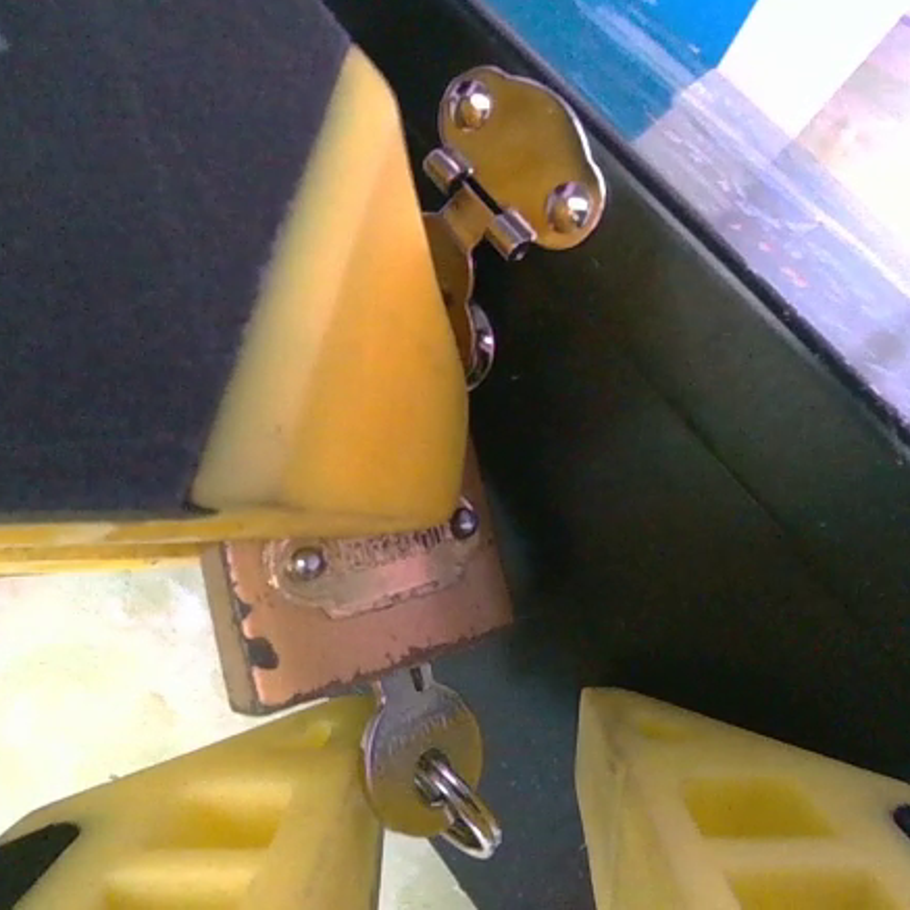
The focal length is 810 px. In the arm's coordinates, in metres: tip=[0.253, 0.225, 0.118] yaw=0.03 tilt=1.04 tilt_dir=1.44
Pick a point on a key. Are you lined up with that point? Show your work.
Key: pixel (419, 738)
Where the gripper would land if lowered straight down: (485, 729)
Error right in the picture ≈ -0.010 m
Error up in the picture ≈ -0.004 m
Picture right, in the arm's axes = (cos(yaw), sin(yaw)) = (cos(0.03), sin(0.03)) = (1.000, 0.030)
Picture up, in the arm's axes = (-sin(yaw), cos(yaw)) = (-0.030, 1.000)
Move = error right * picture right + error up * picture up = -0.010 * (1.000, 0.030) + (-0.004) * (-0.030, 1.000) = (-0.010, -0.004) m
Goal = tip + move = (0.253, 0.225) + (-0.010, -0.004) = (0.243, 0.221) m
Length of the move = sqrt((-0.010)^2 + (-0.004)^2) = 0.011 m
Lined up (within 0.02 m)? 0.011 < 0.02, so yes
